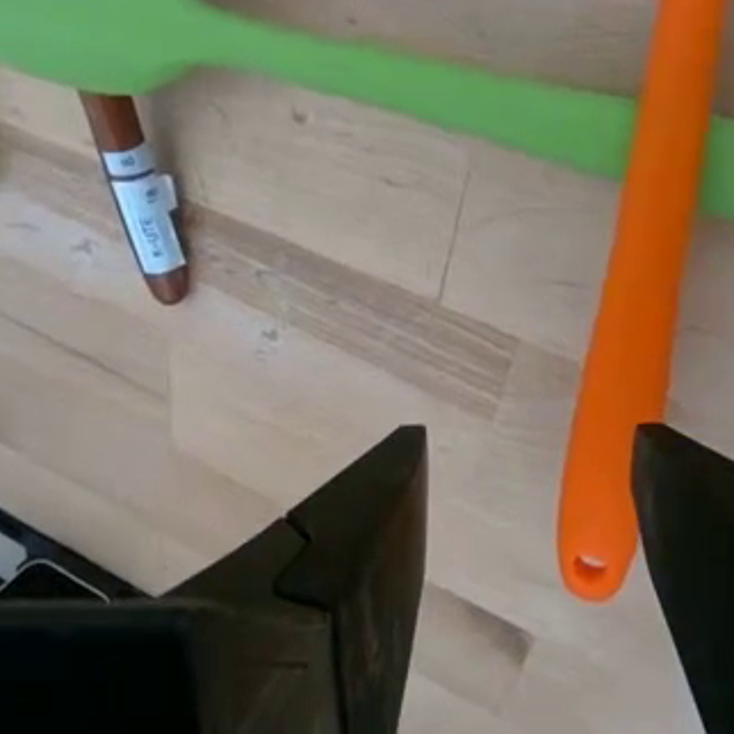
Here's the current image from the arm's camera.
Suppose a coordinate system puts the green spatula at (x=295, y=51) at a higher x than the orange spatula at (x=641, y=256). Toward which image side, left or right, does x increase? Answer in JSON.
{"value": "left"}
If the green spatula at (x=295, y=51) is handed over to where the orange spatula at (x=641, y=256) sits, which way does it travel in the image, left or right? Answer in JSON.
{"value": "right"}
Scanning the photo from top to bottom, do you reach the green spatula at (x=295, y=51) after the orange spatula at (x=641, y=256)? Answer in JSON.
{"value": "no"}
